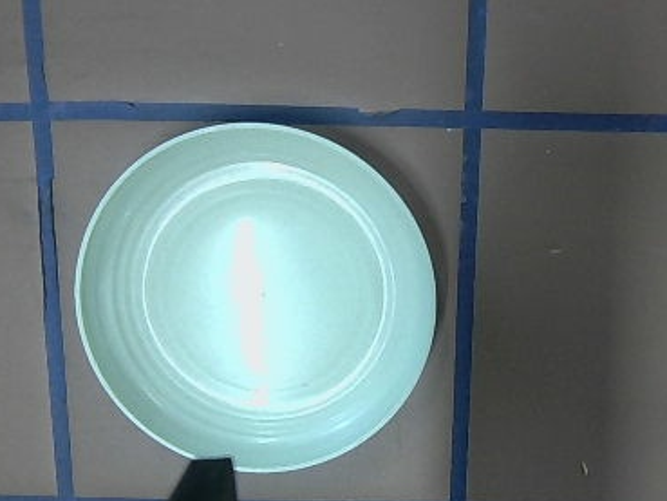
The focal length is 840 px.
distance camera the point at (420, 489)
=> 50.1 centimetres
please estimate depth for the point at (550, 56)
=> 46.4 centimetres
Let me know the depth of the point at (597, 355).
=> 48.1 centimetres
